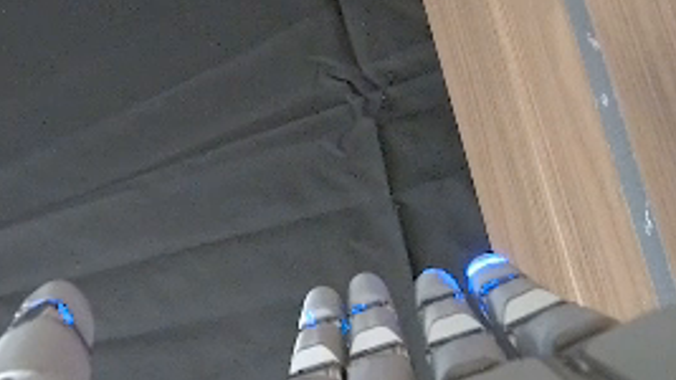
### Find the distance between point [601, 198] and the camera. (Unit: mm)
It's about 292 mm away.

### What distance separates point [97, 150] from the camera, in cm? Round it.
The camera is 70 cm from point [97, 150].

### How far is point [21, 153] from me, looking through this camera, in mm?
Estimated at 711 mm.

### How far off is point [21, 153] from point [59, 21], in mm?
They're about 175 mm apart.

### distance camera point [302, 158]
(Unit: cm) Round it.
About 65 cm.

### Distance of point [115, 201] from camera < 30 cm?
No

